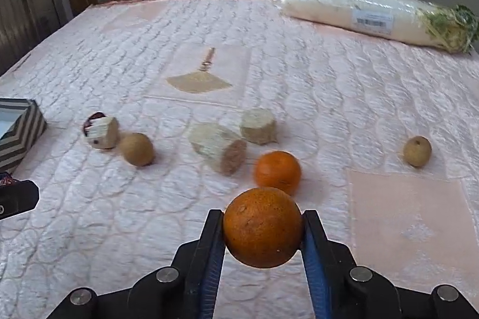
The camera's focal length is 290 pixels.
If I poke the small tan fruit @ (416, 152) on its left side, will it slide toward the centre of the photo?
No.

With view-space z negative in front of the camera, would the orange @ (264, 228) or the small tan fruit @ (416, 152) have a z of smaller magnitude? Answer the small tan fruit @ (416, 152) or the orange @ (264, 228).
The orange.

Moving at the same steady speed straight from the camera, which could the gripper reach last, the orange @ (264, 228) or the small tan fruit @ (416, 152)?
The small tan fruit.

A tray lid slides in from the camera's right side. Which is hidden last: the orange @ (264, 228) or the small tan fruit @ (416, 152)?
The orange.

